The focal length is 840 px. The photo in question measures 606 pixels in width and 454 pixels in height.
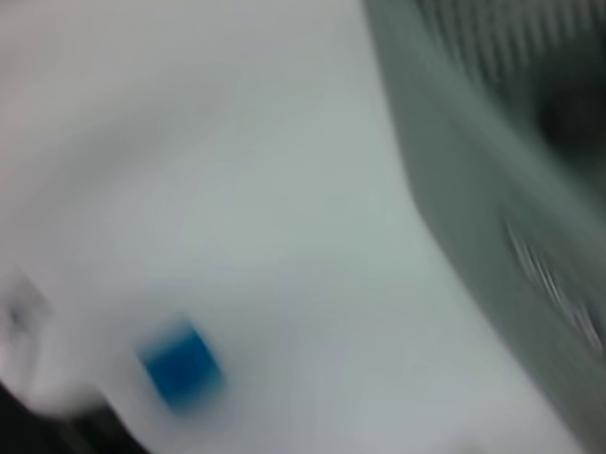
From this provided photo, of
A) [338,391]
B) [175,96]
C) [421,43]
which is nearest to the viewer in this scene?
[421,43]

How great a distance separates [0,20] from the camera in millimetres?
703

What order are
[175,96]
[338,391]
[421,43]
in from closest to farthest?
[421,43] → [338,391] → [175,96]

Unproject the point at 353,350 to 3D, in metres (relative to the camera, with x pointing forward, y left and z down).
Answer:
(0.432, -0.026, 0.064)

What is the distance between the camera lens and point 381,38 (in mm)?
338

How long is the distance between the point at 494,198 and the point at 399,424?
14.5 centimetres

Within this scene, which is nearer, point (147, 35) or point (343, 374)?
point (343, 374)

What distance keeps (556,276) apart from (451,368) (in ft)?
0.457

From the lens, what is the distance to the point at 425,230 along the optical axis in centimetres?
46.5

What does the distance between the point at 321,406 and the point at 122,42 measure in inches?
13.71

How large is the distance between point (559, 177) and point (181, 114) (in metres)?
0.348

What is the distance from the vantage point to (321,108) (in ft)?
1.789

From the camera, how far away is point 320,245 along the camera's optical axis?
47.9cm

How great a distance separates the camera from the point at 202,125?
0.562m

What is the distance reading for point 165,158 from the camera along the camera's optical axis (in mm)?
551

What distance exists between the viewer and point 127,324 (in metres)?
0.478

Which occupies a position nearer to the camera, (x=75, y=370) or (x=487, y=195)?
(x=487, y=195)

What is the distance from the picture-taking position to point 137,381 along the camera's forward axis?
1.488ft

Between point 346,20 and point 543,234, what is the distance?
13.87 inches

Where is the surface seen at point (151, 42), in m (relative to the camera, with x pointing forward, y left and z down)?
(0.629, 0.112, -0.137)

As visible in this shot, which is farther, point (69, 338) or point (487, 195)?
point (69, 338)

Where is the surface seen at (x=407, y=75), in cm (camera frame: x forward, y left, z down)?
(32.6, -4.1, -5.9)

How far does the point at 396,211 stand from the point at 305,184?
0.204ft
